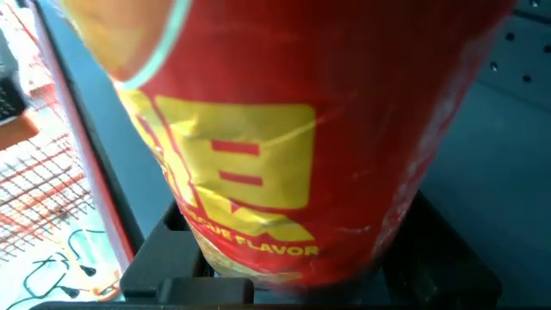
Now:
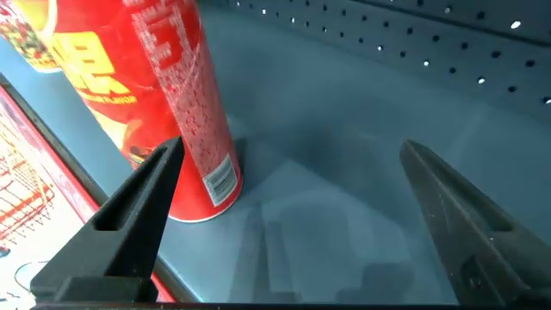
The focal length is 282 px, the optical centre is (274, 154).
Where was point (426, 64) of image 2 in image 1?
out of view
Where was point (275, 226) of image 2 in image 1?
out of view
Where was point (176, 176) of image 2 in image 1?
on the gripper
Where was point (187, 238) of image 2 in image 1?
out of view
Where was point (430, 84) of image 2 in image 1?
out of view
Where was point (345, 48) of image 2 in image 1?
[492, 85]
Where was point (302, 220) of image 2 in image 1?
out of view
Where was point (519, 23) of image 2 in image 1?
out of view
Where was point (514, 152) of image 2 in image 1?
out of view
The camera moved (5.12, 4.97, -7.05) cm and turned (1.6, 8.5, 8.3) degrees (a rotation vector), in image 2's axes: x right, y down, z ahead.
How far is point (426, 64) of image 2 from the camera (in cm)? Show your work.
Match in image 1: out of view, so can't triangulate
Estimated depth ≈ 27.2 cm
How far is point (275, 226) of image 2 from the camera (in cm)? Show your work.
Match in image 1: out of view, so can't triangulate
Estimated depth ≈ 19.7 cm
